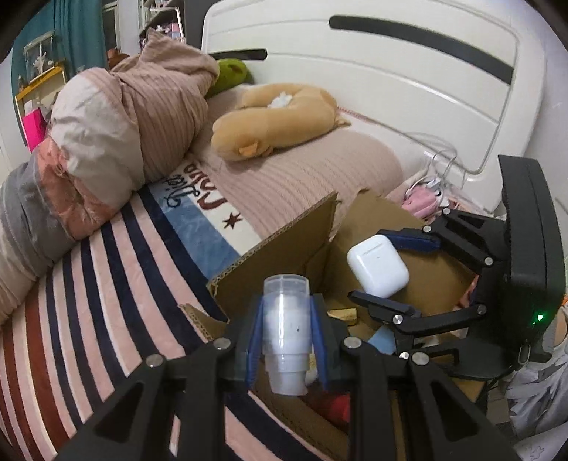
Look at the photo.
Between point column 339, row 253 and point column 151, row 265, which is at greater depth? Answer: Ranking point column 339, row 253 and point column 151, row 265 by depth, the farther comes out as point column 151, row 265.
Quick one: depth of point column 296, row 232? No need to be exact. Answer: Measured from the camera, point column 296, row 232 is 175 mm away.
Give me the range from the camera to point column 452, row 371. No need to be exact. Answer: Along the camera's viewing axis, point column 452, row 371 is 86 mm out.
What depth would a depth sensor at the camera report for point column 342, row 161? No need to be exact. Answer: The picture puts point column 342, row 161 at a depth of 369 mm.
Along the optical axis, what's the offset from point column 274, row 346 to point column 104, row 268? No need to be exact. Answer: Relative to point column 274, row 346, point column 104, row 268 is further back by 242 mm.
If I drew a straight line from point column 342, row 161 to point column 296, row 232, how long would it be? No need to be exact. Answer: The 3D distance between point column 342, row 161 and point column 296, row 232 comes to 246 mm.
